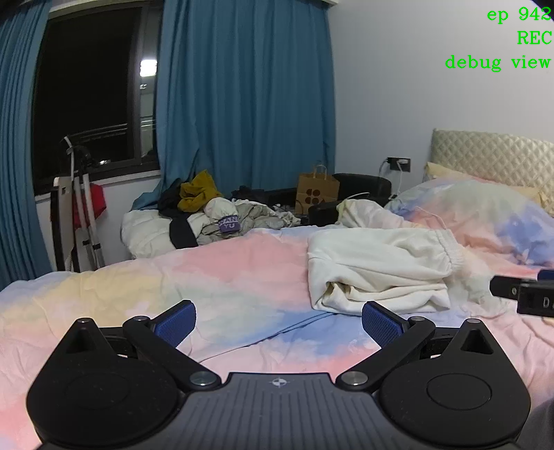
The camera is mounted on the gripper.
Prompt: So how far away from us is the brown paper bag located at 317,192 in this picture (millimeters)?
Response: 2015

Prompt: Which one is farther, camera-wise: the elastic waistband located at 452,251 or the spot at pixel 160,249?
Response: spot at pixel 160,249

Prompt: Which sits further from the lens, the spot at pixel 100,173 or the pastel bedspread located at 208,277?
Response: spot at pixel 100,173

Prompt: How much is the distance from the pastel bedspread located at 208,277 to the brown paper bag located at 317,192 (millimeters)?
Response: 1532

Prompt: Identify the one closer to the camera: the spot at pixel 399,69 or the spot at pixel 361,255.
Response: spot at pixel 361,255

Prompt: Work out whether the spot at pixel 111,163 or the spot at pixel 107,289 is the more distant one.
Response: spot at pixel 111,163

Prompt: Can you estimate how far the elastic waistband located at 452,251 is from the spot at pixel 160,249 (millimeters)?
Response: 1181

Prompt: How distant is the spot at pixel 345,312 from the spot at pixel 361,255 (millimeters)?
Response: 152

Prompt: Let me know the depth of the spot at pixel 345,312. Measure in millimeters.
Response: 512

